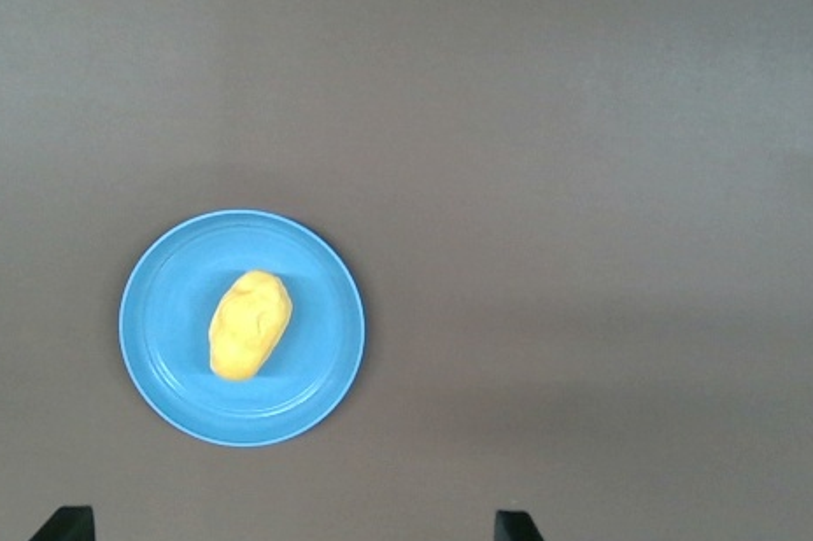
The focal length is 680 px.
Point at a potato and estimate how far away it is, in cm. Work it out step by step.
Pixel: (254, 310)
Edges: (221, 377), (272, 275)
Span in the image = √((272 − 221)² + (377 − 275)²) = 114 px
Real span ≈ 8.7 cm
Depth = focal length × real span ÷ span in the image = 680 × 8.7 ÷ 114 = 51.9 cm
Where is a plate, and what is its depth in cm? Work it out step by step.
Pixel: (179, 281)
Edges: (120, 328), (363, 328)
Span in the image = 363 − 120 = 243 px
Real span ≈ 20.0 cm
Depth = focal length × real span ÷ span in the image = 680 × 20.0 ÷ 243 = 56.0 cm
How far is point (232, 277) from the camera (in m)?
0.563
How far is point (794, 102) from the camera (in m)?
0.554
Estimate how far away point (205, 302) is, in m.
0.566
